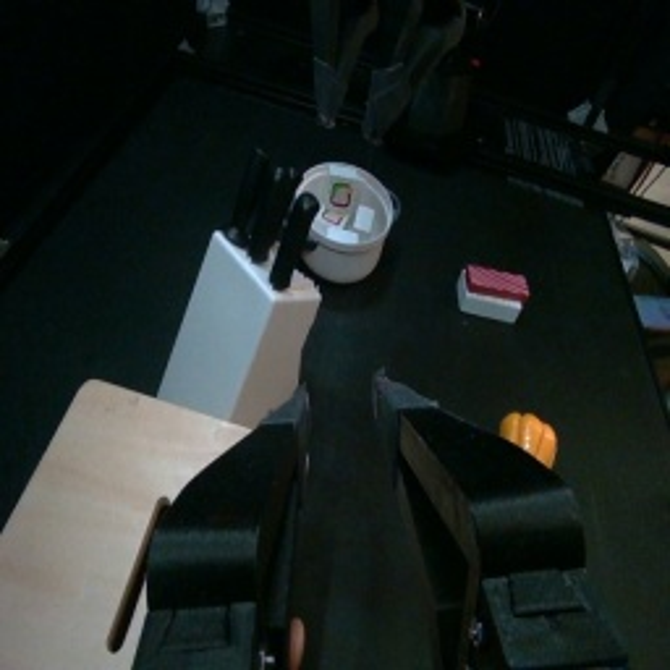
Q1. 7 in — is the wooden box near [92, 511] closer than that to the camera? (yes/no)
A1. No

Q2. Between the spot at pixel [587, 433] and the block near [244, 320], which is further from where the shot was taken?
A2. The spot at pixel [587, 433] is more distant.

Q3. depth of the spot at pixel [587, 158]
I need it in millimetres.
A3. It's about 737 mm away.

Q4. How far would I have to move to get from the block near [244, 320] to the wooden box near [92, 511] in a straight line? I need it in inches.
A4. That's roughly 4.9 in.

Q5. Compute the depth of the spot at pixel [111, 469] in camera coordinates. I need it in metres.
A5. It's 0.228 m away.

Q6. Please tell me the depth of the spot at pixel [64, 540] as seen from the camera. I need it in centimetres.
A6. Estimated at 20.8 cm.

